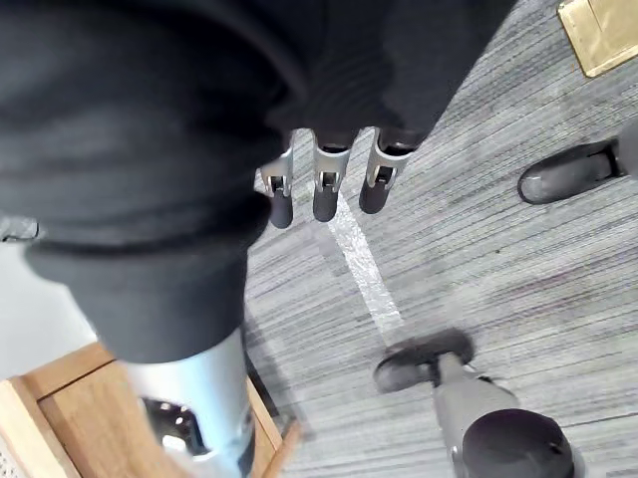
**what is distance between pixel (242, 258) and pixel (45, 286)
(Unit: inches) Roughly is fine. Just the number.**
45

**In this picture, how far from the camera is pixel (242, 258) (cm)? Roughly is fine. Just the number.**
6

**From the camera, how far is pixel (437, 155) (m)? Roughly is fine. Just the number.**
0.55

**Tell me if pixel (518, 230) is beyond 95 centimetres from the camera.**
No

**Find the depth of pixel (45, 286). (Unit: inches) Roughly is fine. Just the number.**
36

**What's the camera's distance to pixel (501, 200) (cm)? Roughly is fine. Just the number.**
53

